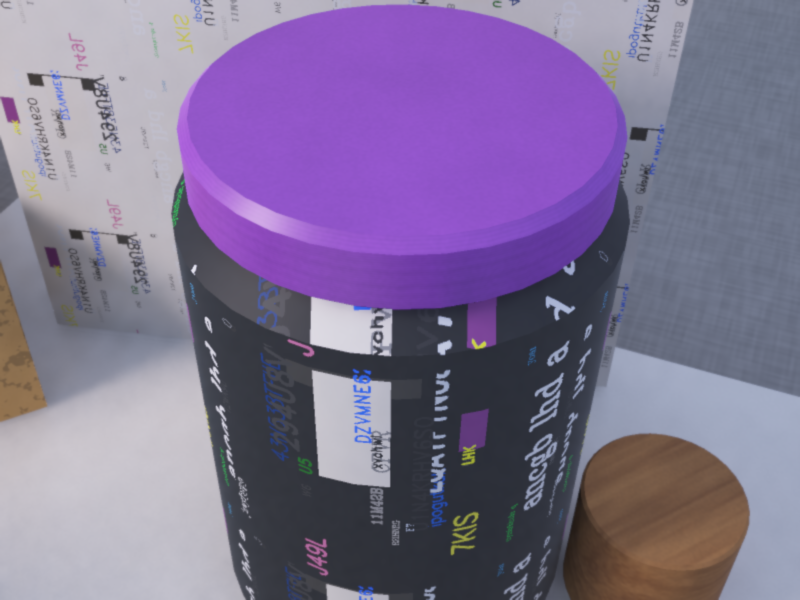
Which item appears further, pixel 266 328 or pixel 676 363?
pixel 676 363

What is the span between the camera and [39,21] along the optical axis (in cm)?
25.0

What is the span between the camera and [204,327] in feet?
0.592

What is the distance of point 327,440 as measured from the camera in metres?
0.176

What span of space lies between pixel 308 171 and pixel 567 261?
45 mm

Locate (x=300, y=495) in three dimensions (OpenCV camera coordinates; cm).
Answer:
(-1.9, 3.7, 19.1)

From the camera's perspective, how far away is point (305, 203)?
15.5 centimetres

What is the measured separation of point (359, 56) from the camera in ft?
0.619

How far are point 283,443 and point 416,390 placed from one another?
0.104ft

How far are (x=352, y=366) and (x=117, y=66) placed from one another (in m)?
0.134

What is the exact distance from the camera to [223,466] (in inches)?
8.30

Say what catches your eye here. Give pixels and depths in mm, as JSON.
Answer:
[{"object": "jar", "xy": [399, 297], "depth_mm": 155}]

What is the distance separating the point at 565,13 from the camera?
22.8cm

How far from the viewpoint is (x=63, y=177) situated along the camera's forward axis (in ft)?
0.928

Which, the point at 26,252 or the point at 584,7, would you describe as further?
the point at 26,252

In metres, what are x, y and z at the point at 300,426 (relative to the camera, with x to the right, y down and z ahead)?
(-0.017, 0.022, 0.176)

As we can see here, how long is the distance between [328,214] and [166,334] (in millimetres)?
181
